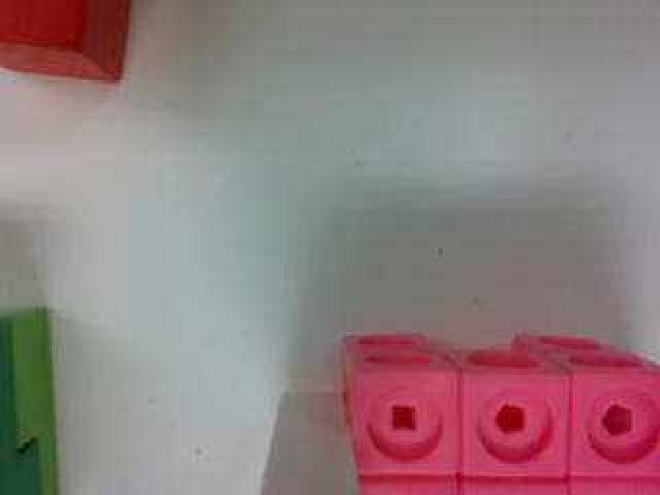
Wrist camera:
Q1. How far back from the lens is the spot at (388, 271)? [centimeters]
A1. 15.8 cm

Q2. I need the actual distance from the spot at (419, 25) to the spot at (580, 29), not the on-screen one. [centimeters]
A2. 3.9 cm

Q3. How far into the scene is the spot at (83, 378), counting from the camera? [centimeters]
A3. 15.8 cm

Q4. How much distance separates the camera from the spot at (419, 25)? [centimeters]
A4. 15.6 cm

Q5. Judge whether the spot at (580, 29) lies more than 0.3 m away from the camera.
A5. no

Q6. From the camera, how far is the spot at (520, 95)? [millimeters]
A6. 157 mm

